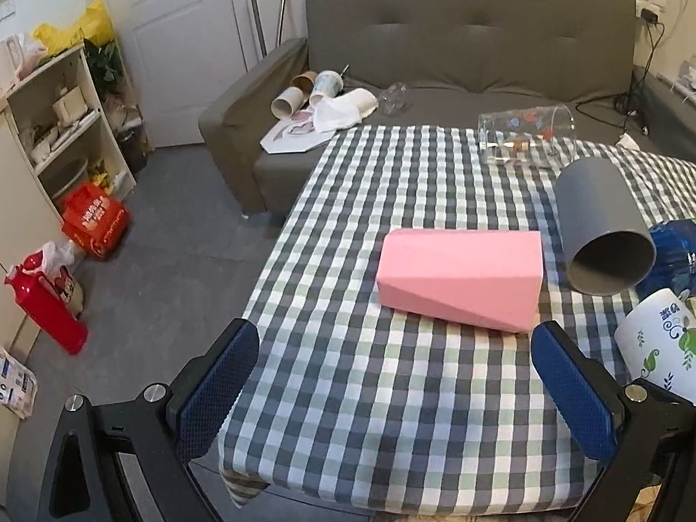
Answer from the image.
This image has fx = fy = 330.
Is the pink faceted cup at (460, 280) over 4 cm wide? yep
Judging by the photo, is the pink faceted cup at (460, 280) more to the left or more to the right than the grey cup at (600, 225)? left
